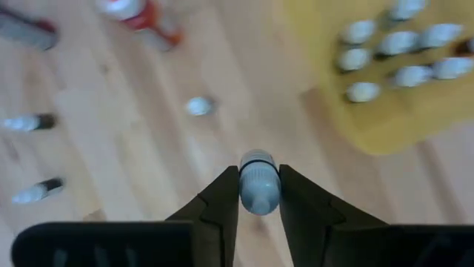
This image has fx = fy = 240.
**First claim: the white-capped bottle at pixel (x=198, y=106) is nearer the camera than the cap at pixel (x=258, y=202). Second claim: the cap at pixel (x=258, y=202) is nearer the camera than the white-capped bottle at pixel (x=198, y=106). Which is true, the first claim or the second claim?**
the second claim

**On a round trip from its current spot to the white-capped bottle at pixel (x=198, y=106) and back, does the gripper's return leg head left in the camera view?**
no

